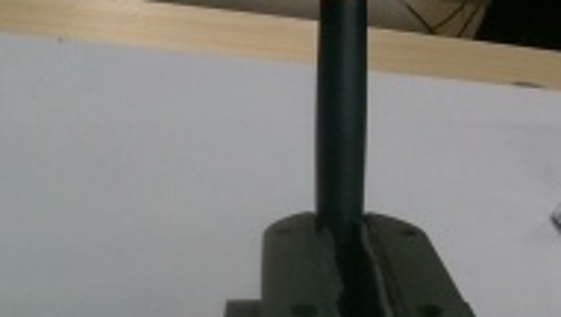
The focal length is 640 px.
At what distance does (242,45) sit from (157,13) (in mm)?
58

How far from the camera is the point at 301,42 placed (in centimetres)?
44.3

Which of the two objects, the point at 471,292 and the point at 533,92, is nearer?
the point at 471,292

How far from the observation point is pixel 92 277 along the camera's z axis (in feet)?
0.673

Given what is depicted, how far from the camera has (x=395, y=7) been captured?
178.1 centimetres

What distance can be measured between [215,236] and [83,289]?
5.6cm

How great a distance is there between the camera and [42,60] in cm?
29.6

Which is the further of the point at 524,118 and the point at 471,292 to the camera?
the point at 524,118

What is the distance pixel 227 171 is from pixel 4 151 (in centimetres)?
8.8

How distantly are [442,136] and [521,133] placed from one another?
64 mm

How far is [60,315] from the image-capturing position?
19.0cm

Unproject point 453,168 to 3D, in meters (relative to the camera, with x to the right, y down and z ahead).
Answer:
(0.089, 0.006, 0.330)

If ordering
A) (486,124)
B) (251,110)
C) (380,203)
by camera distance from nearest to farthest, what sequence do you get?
(380,203)
(251,110)
(486,124)

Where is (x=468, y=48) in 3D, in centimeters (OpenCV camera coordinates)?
(14.9, -8.6, 51.8)

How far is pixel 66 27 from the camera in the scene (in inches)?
14.52

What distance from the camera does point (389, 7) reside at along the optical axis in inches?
69.86

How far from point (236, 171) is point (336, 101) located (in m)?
0.188

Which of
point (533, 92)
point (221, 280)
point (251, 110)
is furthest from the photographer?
point (533, 92)

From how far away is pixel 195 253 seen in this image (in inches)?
8.96

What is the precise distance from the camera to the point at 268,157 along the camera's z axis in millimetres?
289

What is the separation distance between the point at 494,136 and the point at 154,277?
0.772ft

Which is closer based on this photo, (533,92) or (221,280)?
(221,280)

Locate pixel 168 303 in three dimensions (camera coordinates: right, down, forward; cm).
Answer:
(-3.7, 4.8, 20.6)
